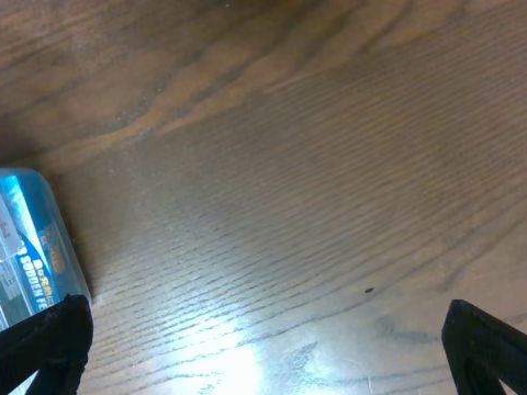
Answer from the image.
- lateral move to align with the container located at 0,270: 14.8 cm left.
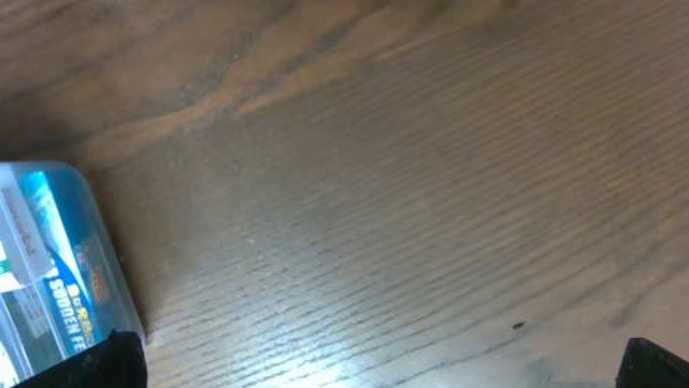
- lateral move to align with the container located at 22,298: 14.7 cm left.
